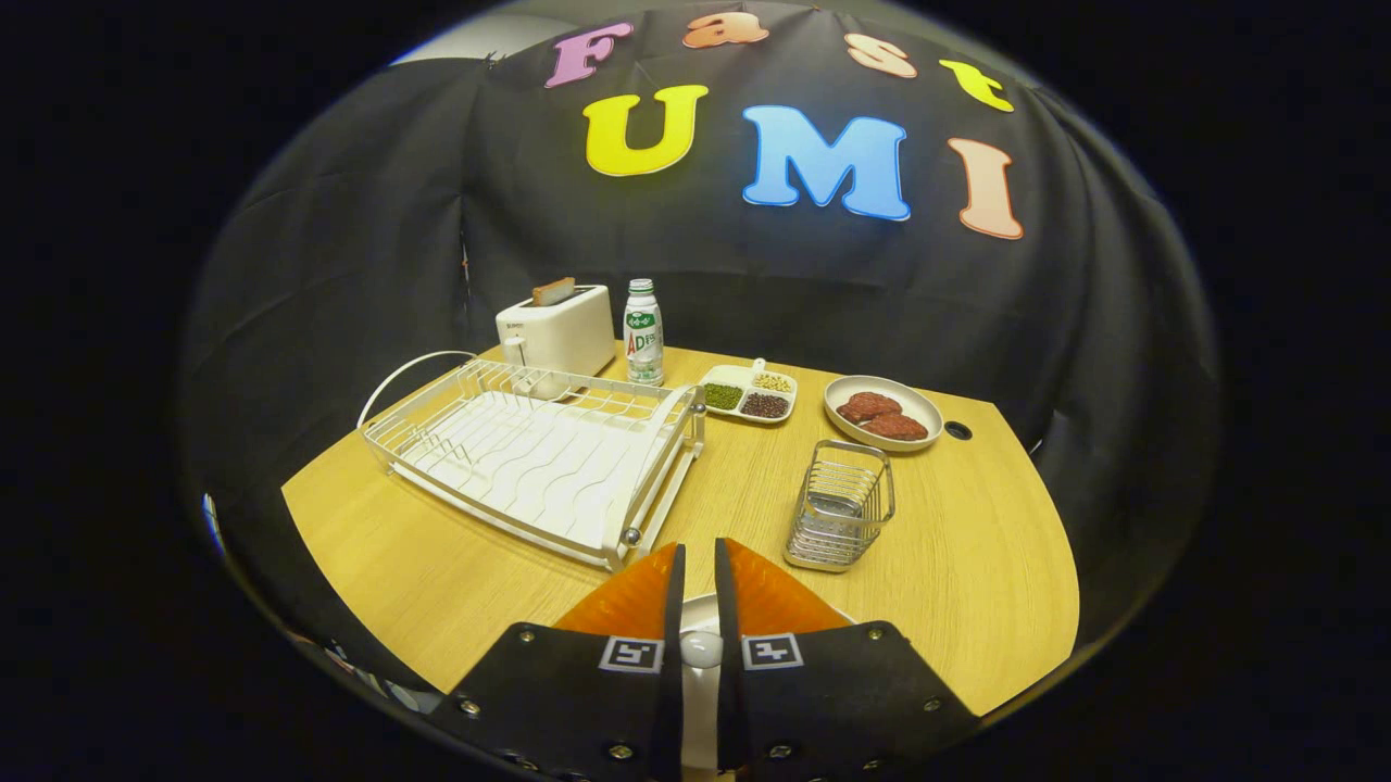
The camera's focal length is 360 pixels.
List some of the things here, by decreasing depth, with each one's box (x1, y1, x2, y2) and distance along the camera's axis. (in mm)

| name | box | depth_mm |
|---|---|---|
| white divided plate | [700, 358, 798, 424] | 612 |
| white plastic bottle | [624, 278, 664, 386] | 536 |
| white divided plate | [824, 376, 943, 453] | 527 |
| white toaster | [496, 286, 616, 399] | 525 |
| bread slice | [532, 277, 575, 306] | 520 |
| brown meat patty | [837, 392, 902, 424] | 517 |
| brown meat patty | [862, 413, 928, 441] | 469 |
| white dish rack | [358, 351, 705, 572] | 387 |
| metal wire basket | [785, 440, 894, 572] | 336 |

